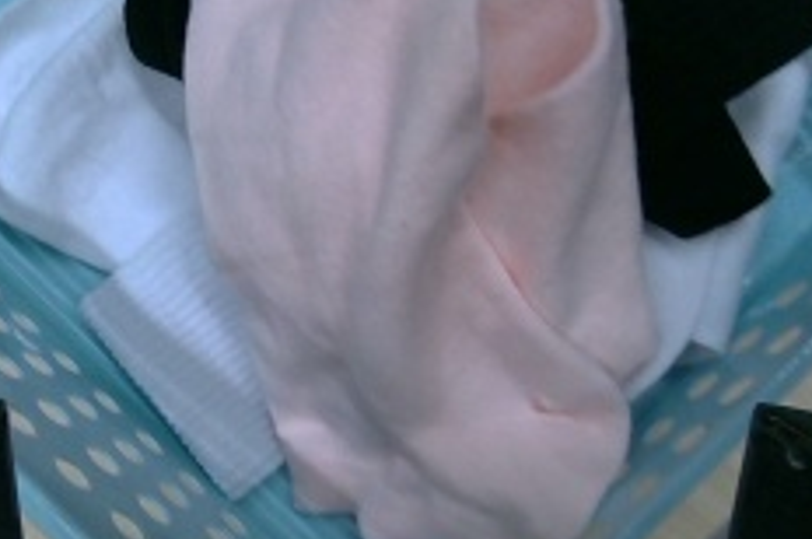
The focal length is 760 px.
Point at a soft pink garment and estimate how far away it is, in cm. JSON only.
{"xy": [407, 89], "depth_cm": 15.2}
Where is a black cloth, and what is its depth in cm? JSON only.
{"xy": [726, 19], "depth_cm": 15.1}
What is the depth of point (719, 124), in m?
0.166
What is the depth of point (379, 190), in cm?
16.2
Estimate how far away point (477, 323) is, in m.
0.171
